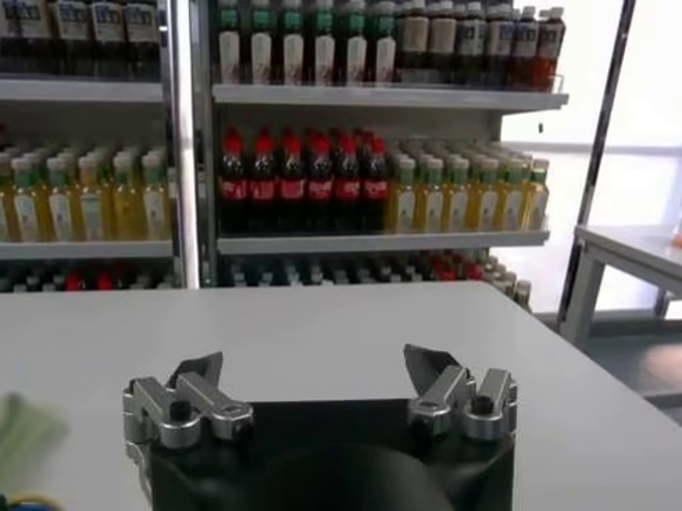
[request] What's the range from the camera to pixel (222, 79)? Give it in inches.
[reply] It's about 41.3 inches away.
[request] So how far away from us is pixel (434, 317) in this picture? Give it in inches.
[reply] It's about 24.0 inches away.
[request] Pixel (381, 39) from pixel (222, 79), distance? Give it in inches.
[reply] Approximately 15.4 inches.
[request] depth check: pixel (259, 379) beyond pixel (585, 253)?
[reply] No.
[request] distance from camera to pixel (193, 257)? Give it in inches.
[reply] That's 39.4 inches.
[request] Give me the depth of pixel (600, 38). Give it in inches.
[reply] 65.9 inches.
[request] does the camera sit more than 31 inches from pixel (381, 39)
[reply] Yes.
